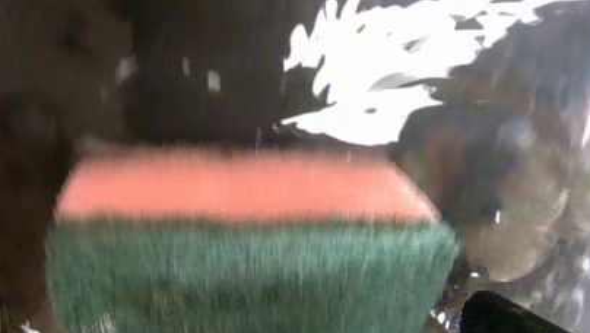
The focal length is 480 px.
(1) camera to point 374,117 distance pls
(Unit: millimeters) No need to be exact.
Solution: 89
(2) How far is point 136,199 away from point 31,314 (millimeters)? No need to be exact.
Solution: 42
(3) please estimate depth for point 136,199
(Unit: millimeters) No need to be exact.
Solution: 73
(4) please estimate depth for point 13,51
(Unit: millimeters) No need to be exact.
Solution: 74
